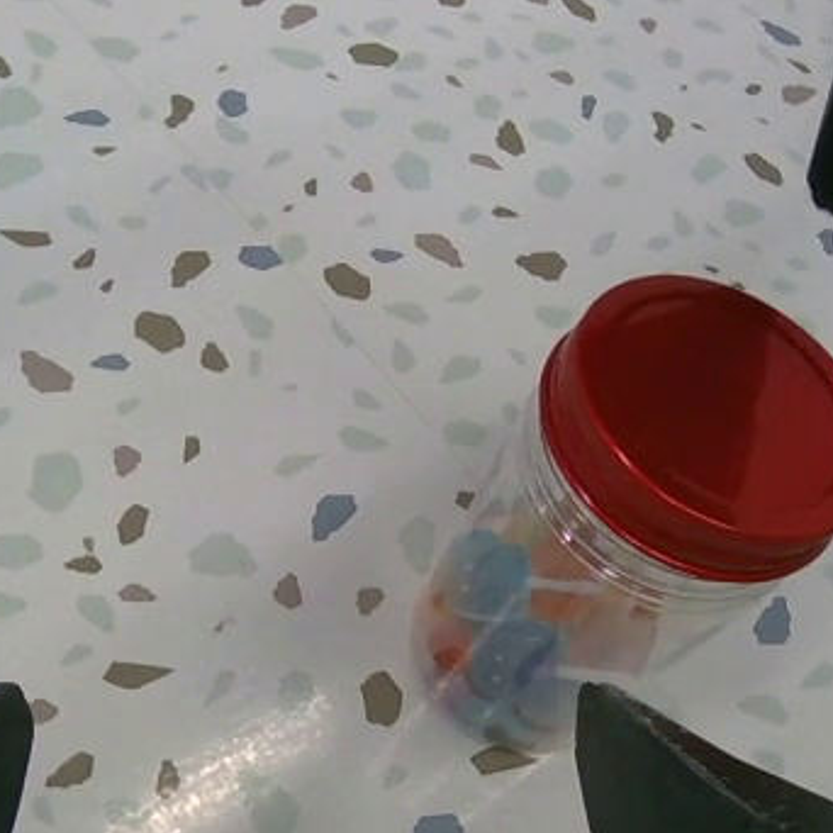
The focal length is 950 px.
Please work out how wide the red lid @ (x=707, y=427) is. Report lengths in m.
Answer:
around 0.059 m
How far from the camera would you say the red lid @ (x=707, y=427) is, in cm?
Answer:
around 17.0 cm
